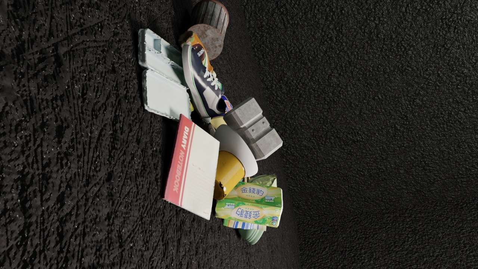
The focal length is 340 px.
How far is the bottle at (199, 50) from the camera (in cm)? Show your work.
Opposite edges: (178, 41), (216, 74)
True size ≈ 15.4 cm
Apparent size = sqrt((216 - 178)^2 + (74 - 41)^2) = 50 px
Depth = focal length * true size / apparent size = 340 * 15.4 / 50 = 104.7 cm
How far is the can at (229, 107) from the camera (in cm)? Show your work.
Opposite edges: (228, 100), (215, 129)
True size ≈ 10.9 cm
Apparent size = sqrt((228 - 215)^2 + (129 - 100)^2) = 32 px
Depth = focal length * true size / apparent size = 340 * 10.9 / 32 = 115.8 cm
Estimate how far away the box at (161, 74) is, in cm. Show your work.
Opposite edges: (158, 35), (169, 118)
True size ≈ 19.6 cm
Apparent size = sqrt((169 - 158)^2 + (118 - 35)^2) = 84 px
Depth = focal length * true size / apparent size = 340 * 19.6 / 84 = 79.3 cm
